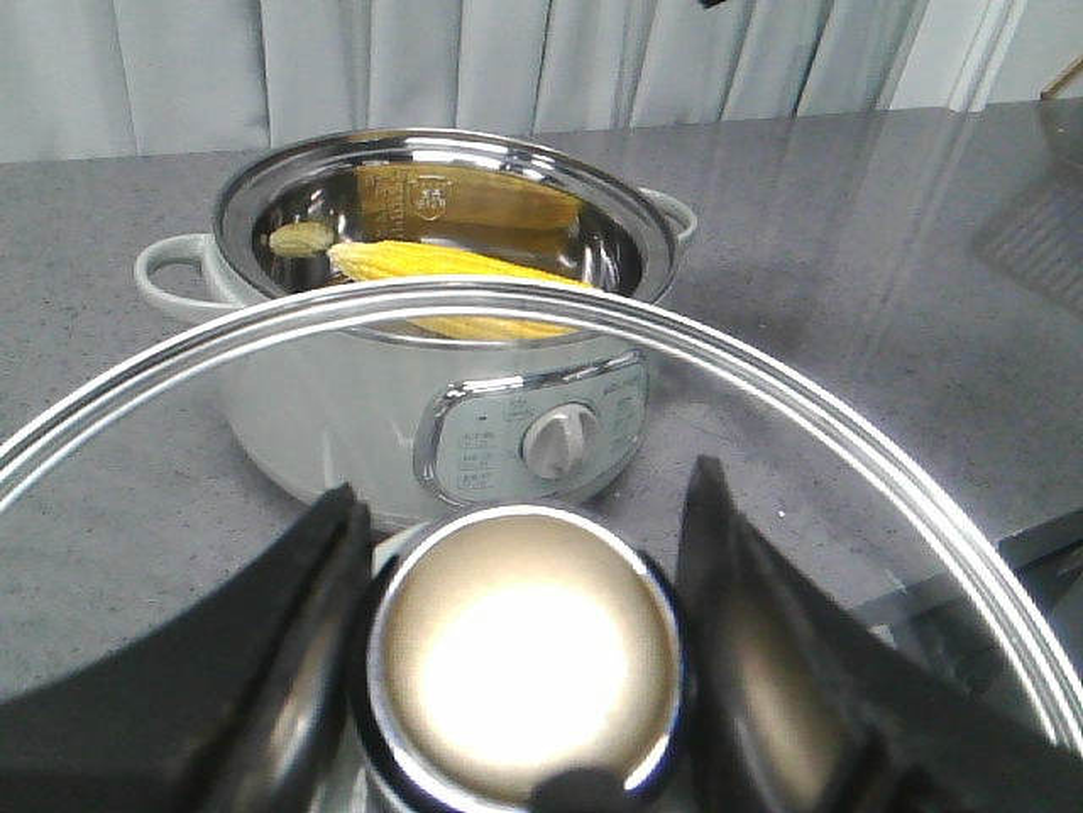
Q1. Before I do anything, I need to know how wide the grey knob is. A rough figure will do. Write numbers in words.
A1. Four centimetres.

